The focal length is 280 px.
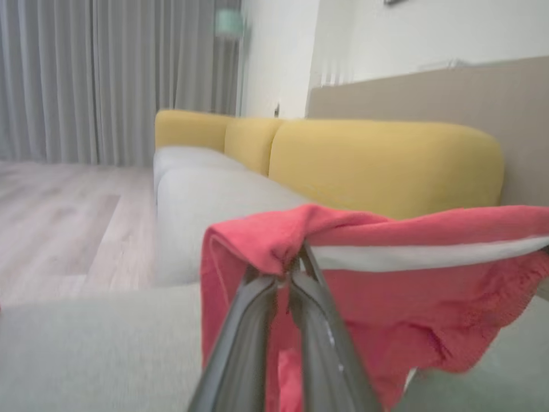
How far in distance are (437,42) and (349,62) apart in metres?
0.686

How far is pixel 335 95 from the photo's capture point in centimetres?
163.4

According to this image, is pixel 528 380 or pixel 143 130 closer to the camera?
pixel 528 380

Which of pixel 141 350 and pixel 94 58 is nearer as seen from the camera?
pixel 141 350

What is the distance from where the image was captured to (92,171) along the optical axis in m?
2.832

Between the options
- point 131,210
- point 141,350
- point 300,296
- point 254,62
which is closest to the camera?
point 300,296

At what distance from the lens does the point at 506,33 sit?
1.061 m

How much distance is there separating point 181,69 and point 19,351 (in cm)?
363.1

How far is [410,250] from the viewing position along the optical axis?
0.136 metres

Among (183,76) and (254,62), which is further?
(183,76)

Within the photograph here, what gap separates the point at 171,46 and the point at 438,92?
316.0 centimetres

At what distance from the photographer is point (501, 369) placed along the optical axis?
291mm

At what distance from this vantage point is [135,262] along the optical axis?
1187mm

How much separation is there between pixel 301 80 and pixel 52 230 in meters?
1.746

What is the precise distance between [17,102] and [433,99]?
3.767 m

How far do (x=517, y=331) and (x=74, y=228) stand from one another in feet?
5.848

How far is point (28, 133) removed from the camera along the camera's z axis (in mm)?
2950

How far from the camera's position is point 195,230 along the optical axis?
0.687 metres

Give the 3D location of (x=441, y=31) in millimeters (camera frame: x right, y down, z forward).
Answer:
(804, -842, 1329)

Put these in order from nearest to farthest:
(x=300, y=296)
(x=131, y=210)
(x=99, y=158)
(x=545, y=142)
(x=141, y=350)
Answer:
(x=300, y=296), (x=141, y=350), (x=545, y=142), (x=131, y=210), (x=99, y=158)

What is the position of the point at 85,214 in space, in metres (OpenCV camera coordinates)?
(-1.123, 0.053, 1.664)

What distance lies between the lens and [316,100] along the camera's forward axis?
183.3 centimetres

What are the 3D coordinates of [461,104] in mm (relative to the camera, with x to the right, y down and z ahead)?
(634, -344, 929)
